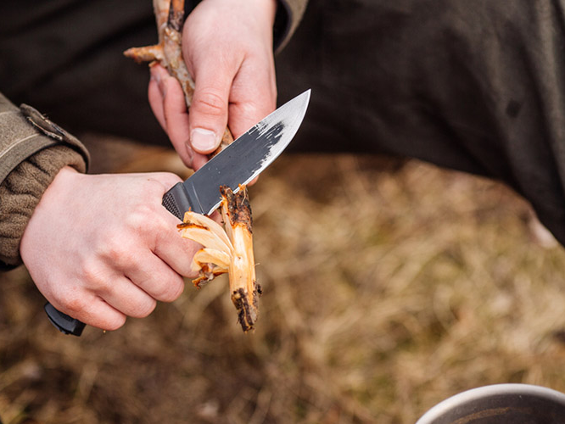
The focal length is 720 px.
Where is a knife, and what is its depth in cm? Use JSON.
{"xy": [222, 174], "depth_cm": 43.2}
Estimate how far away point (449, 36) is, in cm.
49.2
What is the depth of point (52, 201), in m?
0.44
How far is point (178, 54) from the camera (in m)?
0.49
